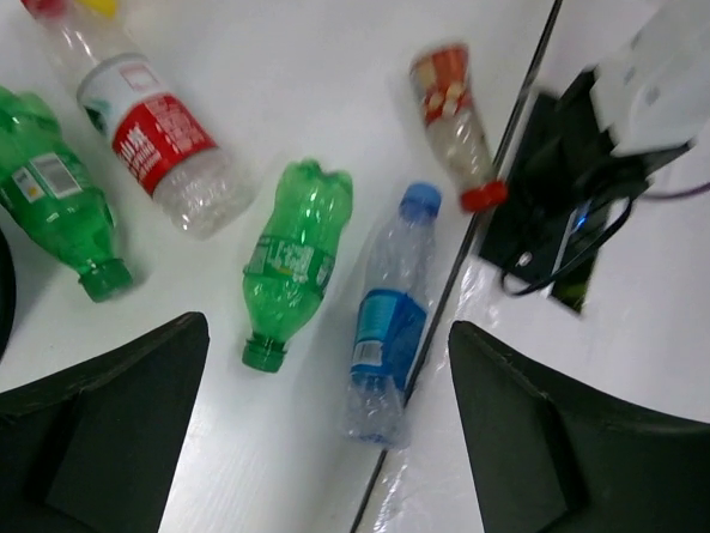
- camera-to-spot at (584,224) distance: 0.453 metres
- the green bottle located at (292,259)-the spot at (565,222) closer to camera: the green bottle located at (292,259)
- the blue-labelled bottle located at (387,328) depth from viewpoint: 0.324 metres
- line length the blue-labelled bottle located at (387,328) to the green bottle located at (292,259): 0.082 metres
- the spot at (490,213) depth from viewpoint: 0.440 metres
